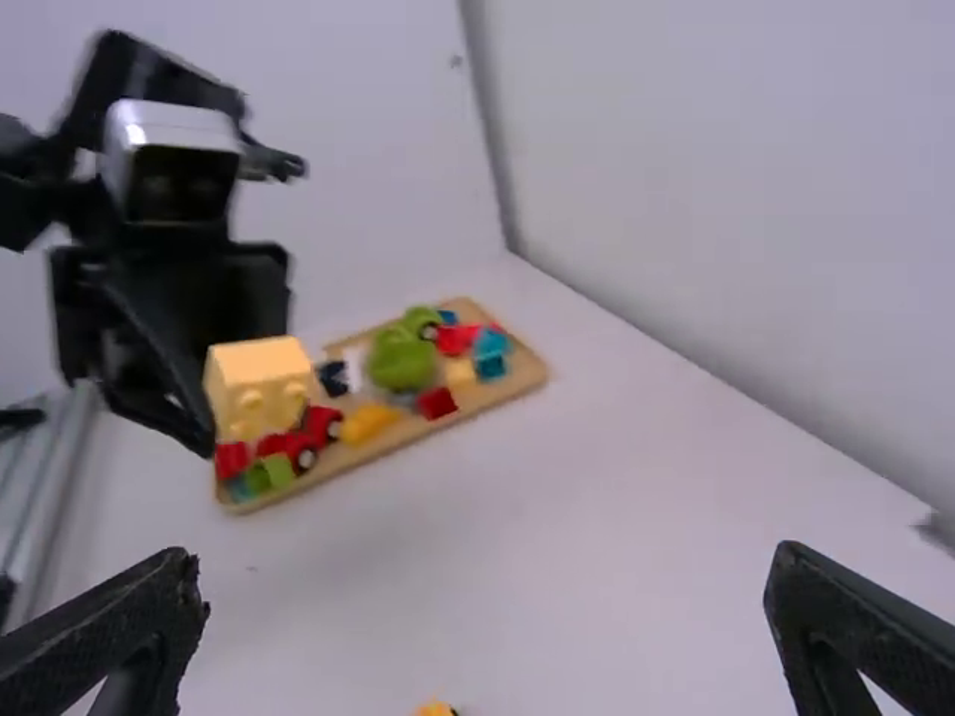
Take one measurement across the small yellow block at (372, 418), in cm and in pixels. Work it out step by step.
Real span ≈ 6.3 cm
Edges: (340, 436), (393, 407)
Span in pixels = √((393 − 340)² + (436 − 407)²) = 60 px
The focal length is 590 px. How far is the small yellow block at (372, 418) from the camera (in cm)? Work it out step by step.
Depth = focal length × real span ÷ span in pixels = 590 × 6.3 ÷ 60 = 62.0 cm
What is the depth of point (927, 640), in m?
0.06
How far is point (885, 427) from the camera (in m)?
0.47
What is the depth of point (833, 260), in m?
0.46
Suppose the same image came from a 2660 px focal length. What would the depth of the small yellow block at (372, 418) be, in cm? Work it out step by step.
Depth = focal length × real span ÷ span in pixels = 2660 × 6.3 ÷ 60 = 279.3 cm
